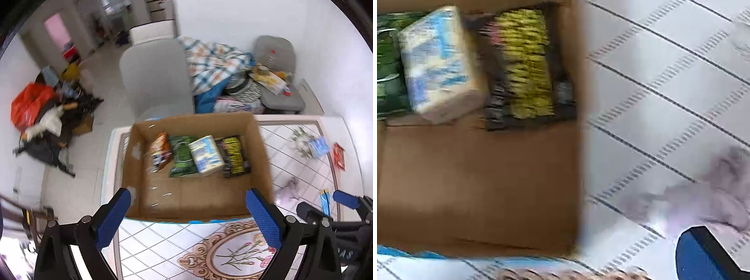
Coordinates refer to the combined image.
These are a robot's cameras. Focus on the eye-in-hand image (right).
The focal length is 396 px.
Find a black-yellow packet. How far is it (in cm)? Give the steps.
Location: (524, 65)
Opposite edges: (511, 9), (533, 128)
Size in the image = √((533 - 511)² + (128 - 9)²) = 121 px
Physical size ≈ 11.0 cm
Depth = focal length · physical size / size in the image = 396 · 11.0 / 121 = 36.0 cm
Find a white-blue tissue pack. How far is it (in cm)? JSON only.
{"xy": [441, 62], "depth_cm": 33.4}
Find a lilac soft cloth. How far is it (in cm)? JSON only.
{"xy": [707, 194], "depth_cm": 30.7}
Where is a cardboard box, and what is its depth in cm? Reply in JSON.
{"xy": [412, 200], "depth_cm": 35.2}
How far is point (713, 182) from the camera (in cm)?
30.9
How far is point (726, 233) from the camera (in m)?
0.294
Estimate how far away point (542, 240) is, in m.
0.317
